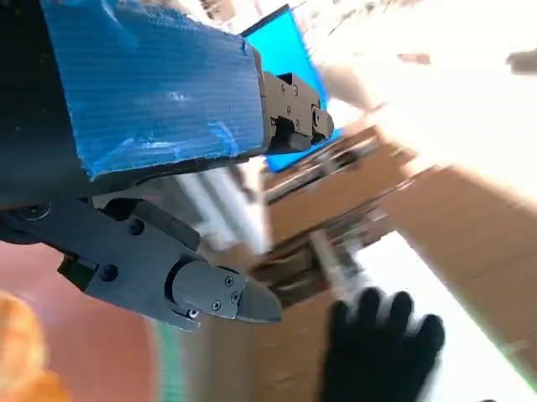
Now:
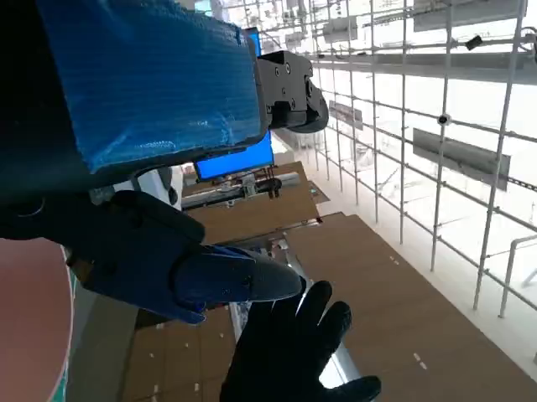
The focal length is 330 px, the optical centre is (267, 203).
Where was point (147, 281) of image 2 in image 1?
moved
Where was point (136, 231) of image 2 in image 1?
on the gripper
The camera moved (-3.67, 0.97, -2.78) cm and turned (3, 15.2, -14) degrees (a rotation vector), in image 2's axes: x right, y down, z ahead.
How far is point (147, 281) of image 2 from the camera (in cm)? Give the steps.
Same point in image 1: it moved, so can't triangulate
Depth ≈ 8.9 cm
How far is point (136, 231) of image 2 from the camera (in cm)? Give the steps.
Same point in image 1: it moves with the camera, so can't triangulate
Depth ≈ 8.7 cm
